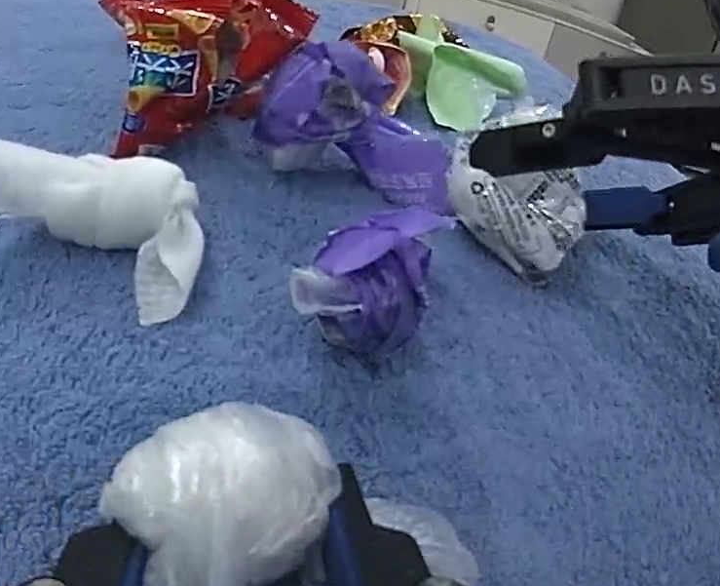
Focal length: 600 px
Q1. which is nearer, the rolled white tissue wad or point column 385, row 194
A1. rolled white tissue wad

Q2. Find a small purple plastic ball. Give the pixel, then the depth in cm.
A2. column 373, row 291, 15.5 cm

